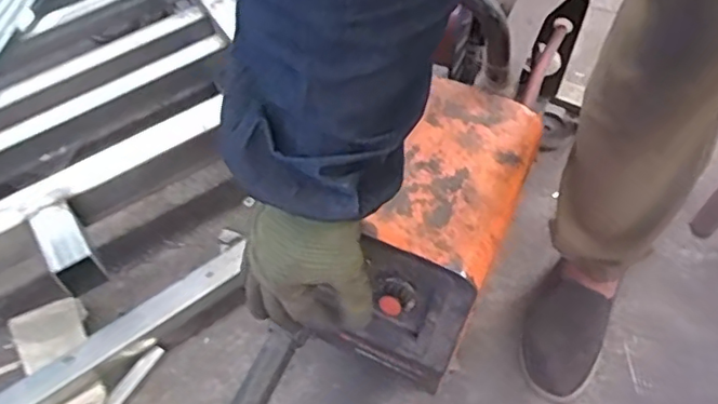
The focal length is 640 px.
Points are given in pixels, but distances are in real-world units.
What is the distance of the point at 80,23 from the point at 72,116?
0.204m

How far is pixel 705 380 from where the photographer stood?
2.639 feet

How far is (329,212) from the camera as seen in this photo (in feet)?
1.417

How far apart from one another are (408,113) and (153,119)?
0.759m

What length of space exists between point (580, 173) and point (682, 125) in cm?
18.7

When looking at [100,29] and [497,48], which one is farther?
[100,29]

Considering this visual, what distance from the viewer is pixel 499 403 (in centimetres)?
79.7

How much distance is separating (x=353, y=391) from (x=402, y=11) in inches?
23.34

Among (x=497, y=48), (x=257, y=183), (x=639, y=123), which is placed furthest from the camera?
(x=497, y=48)

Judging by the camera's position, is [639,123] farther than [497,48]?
No

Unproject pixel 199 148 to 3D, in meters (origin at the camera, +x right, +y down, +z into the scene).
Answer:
(-0.220, -0.074, 0.879)

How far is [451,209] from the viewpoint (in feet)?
1.954

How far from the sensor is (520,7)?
29.08 inches

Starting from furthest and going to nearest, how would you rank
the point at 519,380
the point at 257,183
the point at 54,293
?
1. the point at 54,293
2. the point at 519,380
3. the point at 257,183

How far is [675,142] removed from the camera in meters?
0.596

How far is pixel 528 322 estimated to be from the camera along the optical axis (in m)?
0.835

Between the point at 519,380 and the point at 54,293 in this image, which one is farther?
the point at 54,293

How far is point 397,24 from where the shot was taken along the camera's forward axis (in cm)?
34.4

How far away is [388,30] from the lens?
34.6 centimetres

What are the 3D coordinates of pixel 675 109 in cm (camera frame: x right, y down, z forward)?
(27.3, -8.0, 54.9)

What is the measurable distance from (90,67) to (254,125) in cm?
63.0

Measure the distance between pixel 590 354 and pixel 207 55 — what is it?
2.258 feet

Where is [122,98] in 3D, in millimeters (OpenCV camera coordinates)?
(-347, -151, 933)
